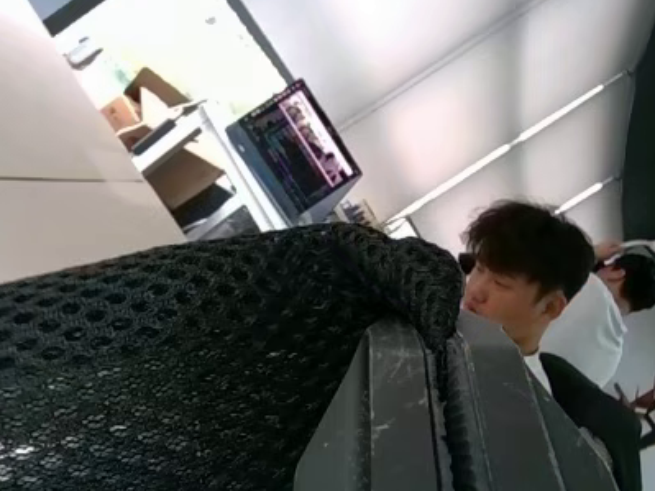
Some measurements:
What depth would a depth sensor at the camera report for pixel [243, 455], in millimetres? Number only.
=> 102
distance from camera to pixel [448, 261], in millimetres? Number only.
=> 95
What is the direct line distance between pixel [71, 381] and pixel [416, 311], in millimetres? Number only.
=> 62
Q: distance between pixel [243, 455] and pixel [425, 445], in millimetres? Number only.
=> 45
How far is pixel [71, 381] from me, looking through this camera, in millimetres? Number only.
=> 110
